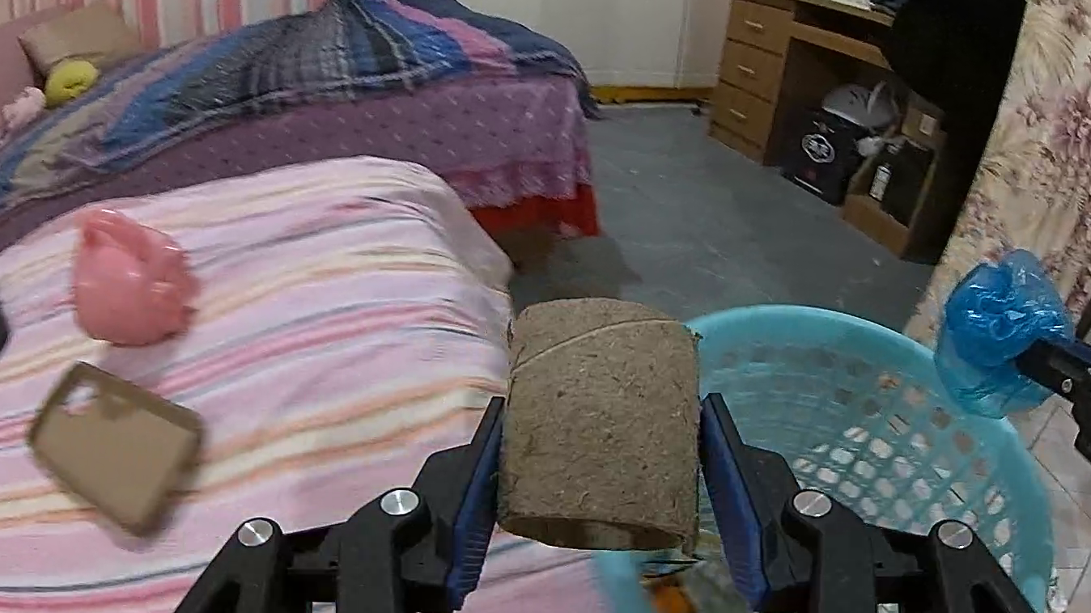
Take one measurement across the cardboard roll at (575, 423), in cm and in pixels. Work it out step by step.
Actual size ≈ 4.3 cm
Edges: (504, 422), (699, 426)
Apparent size = √((699 − 504)² + (426 − 422)²) = 195 px
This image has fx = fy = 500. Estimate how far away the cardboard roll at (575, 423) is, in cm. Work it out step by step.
Depth = focal length × actual size ÷ apparent size = 500 × 4.3 ÷ 195 = 11.0 cm
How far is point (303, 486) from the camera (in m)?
0.170
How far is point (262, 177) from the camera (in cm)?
36.7
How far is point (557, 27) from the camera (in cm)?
211.0
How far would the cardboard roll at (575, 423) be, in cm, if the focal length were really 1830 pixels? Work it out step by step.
Depth = focal length × actual size ÷ apparent size = 1830 × 4.3 ÷ 195 = 40.4 cm
